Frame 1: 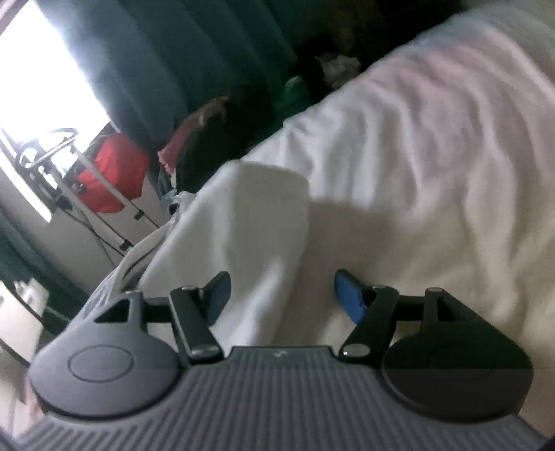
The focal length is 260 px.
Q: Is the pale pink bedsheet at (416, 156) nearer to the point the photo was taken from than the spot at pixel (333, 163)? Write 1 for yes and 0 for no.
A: 1
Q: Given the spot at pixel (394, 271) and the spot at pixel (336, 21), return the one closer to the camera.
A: The spot at pixel (394, 271) is nearer the lens.
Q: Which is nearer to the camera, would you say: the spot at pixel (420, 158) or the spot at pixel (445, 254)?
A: It's the spot at pixel (445, 254).
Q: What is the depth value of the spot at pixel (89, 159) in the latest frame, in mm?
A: It's 849 mm away.
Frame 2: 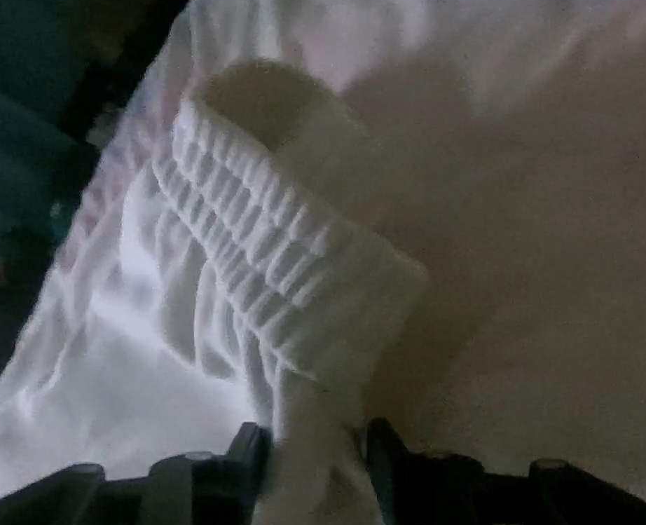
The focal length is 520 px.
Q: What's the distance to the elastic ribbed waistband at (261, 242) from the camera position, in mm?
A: 136 mm from the camera.
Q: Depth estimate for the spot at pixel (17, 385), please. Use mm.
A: It's about 359 mm away.
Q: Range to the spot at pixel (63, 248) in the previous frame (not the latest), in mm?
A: 1258 mm from the camera.
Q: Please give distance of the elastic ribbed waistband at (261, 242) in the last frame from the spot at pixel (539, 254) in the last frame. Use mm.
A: Best guess: 108 mm.
